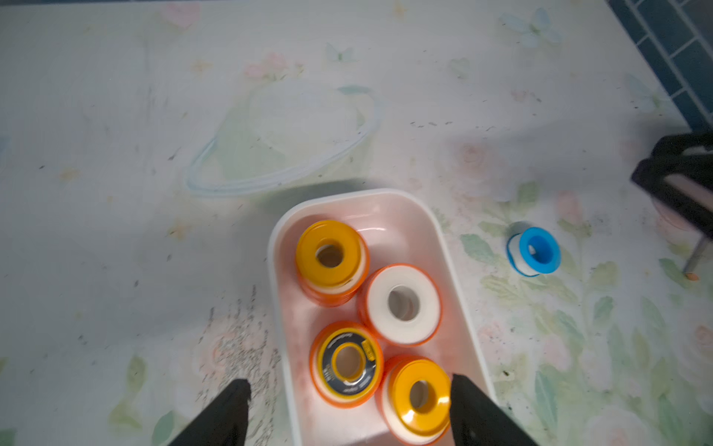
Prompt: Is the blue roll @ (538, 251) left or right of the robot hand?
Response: right

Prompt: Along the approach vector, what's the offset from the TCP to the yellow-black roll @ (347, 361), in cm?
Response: 9.7

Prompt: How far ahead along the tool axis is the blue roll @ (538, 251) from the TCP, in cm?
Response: 21.0

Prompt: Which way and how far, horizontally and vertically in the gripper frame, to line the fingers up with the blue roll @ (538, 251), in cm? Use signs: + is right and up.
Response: (23.9, -6.8)

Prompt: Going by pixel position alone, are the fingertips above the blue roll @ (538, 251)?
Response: no

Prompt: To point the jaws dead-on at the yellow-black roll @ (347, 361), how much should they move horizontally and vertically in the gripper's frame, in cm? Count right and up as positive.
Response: (-0.1, -11.4)

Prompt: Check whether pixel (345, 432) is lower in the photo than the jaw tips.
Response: yes

